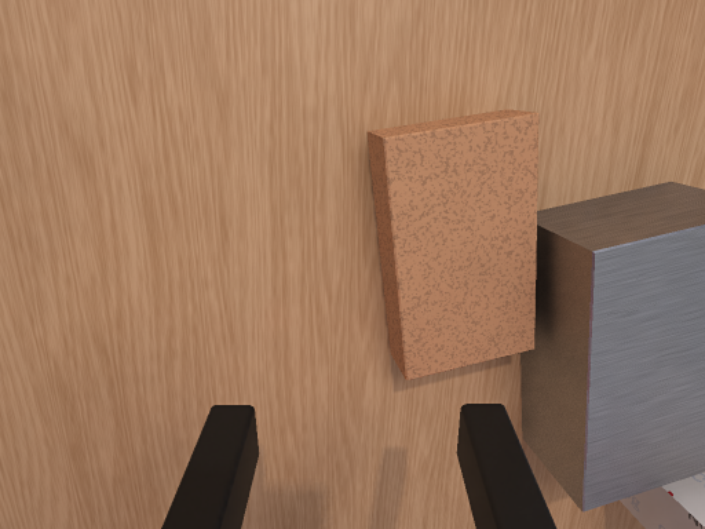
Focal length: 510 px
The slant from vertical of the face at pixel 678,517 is 0 deg.
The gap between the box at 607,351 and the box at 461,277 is 0.5 cm.
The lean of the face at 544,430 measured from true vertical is 0 deg.
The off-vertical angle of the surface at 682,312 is 90 deg.
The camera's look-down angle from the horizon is 66 deg.
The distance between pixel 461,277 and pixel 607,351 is 7.5 cm.
